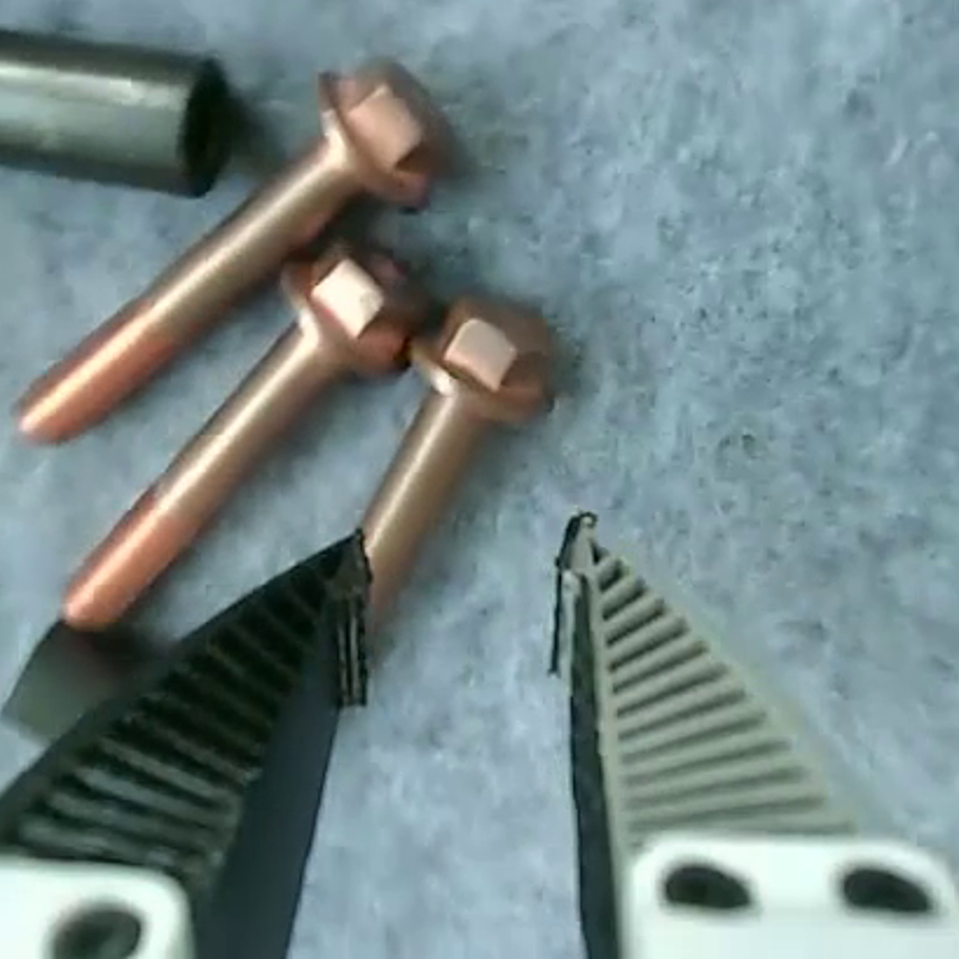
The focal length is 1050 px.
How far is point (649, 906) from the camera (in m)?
0.072
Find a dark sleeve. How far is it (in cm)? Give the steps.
Pixel: (78, 113)
Edge pixels: (65, 177), (87, 40)
Size in pixels = √((87 − 65)² + (177 − 40)²) = 139 px
Actual size ≈ 1.7 cm
Distance = focal length × actual size ÷ size in pixels = 1050 × 1.7 ÷ 139 = 12.8 cm
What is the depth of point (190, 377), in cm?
15.8
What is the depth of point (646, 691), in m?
0.098
